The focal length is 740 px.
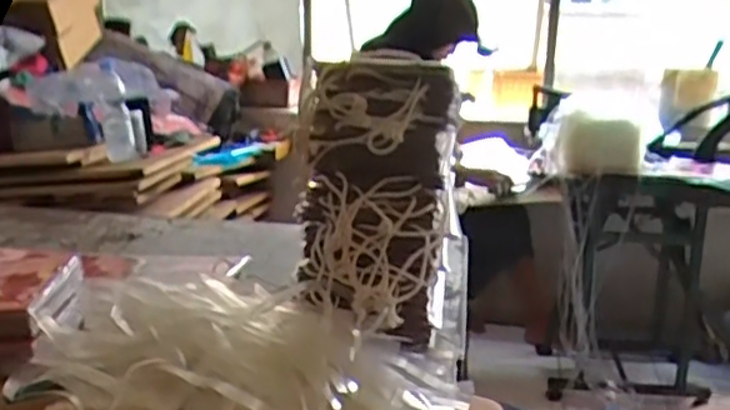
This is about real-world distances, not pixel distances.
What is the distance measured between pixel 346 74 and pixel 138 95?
1675mm

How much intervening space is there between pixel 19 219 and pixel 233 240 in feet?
1.04

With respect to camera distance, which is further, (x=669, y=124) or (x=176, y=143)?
(x=669, y=124)

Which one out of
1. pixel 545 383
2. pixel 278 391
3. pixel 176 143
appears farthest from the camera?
pixel 545 383

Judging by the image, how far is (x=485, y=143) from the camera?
244.6cm

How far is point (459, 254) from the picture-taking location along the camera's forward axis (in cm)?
91.6

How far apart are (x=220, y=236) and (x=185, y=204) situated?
1.45 metres

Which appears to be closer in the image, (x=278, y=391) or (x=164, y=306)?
(x=278, y=391)

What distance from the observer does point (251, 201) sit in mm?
2876

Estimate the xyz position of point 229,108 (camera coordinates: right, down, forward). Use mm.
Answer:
(-519, -371, 2837)

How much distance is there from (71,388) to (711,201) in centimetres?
240.8

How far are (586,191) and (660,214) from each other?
0.31 meters

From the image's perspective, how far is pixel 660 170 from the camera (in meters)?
2.51

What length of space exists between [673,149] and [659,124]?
10.7 centimetres

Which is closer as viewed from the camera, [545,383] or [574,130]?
[574,130]

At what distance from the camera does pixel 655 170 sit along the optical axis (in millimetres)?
2500

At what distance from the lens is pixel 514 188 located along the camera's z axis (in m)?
2.34

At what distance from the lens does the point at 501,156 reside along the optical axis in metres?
2.40

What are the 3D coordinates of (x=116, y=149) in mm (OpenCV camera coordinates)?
(-700, -157, 2092)

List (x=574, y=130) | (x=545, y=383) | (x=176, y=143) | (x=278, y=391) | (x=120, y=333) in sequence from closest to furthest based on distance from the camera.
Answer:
1. (x=278, y=391)
2. (x=120, y=333)
3. (x=574, y=130)
4. (x=176, y=143)
5. (x=545, y=383)

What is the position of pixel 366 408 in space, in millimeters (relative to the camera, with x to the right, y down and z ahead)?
(1, 133, 487)

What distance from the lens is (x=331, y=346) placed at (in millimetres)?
494

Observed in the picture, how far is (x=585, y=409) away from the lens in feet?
8.09
